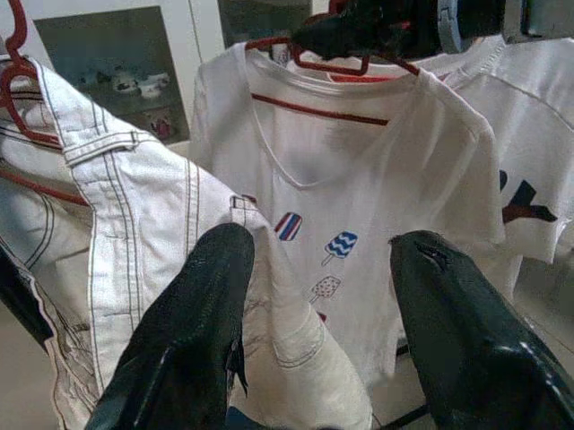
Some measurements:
> From this vantage point, how far off is the spot at (521, 356)?
A: 54.6 cm
B: 25.8 cm
C: 12.2 cm
D: 5.8 cm
D
> farther from camera: the spot at (435, 52) or the spot at (257, 81)?
A: the spot at (257, 81)
B: the spot at (435, 52)
A
> Distance of the spot at (542, 82) from the lens?
A: 21.5 cm
B: 12.5 cm
C: 37.1 cm
D: 63.8 cm
C
> Along the viewing direction, how far away is the spot at (558, 26)?
A: 70.0 cm
B: 20.2 cm
C: 37.6 cm
B
